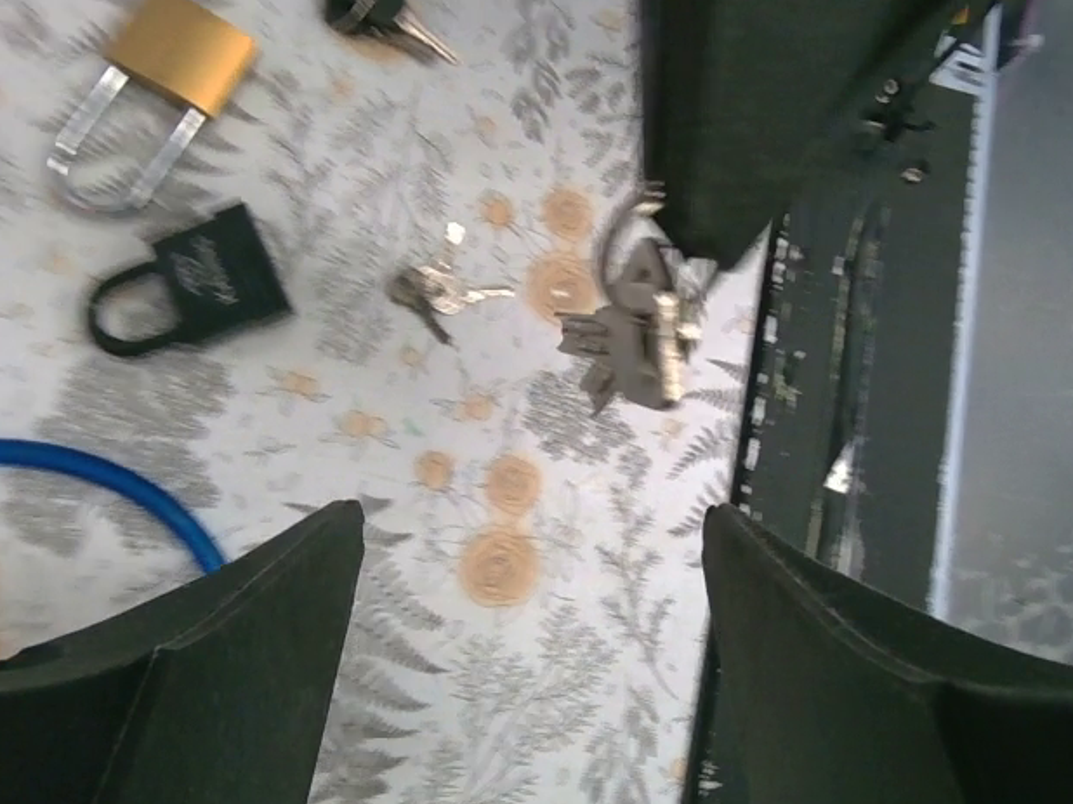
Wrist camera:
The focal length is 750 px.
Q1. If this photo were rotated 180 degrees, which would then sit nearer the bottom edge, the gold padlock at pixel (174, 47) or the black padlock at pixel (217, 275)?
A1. The gold padlock

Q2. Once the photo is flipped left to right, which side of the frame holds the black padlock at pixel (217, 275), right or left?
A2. Right

